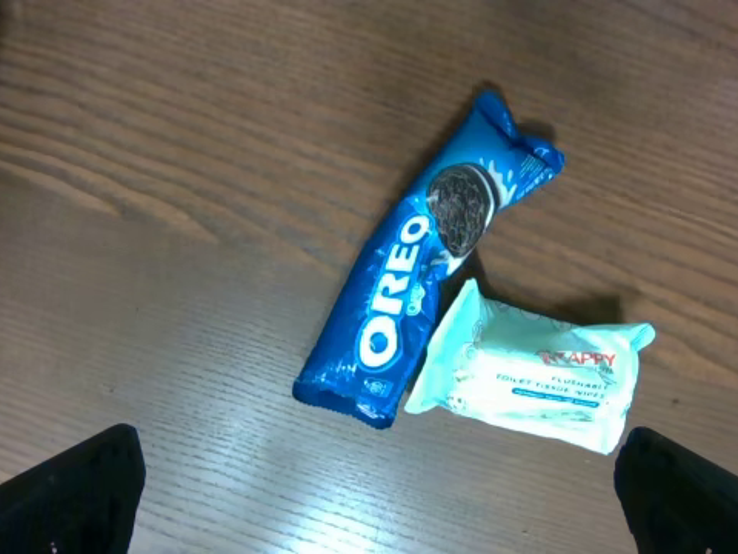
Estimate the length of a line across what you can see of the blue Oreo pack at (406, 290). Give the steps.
True size ≈ 18.7 cm
Edges: (328, 408), (515, 128)
Size in pixels = √((515 − 328)² + (408 − 128)²) = 337 px
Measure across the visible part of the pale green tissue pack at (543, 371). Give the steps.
True size ≈ 11.2 cm
Edges: (430, 343), (633, 394)
Size in pixels = √((633 − 430)² + (394 − 343)²) = 209 px
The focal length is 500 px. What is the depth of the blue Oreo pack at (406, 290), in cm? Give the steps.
Depth = focal length × true size ÷ size in pixels = 500 × 18.7 ÷ 337 = 27.7 cm
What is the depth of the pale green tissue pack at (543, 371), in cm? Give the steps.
Depth = focal length × true size ÷ size in pixels = 500 × 11.2 ÷ 209 = 26.8 cm
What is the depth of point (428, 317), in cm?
27.1
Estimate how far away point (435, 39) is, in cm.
28.7
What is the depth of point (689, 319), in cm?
30.0
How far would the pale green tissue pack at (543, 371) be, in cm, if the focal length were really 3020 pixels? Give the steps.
Depth = focal length × true size ÷ size in pixels = 3020 × 11.2 ÷ 209 = 161.8 cm
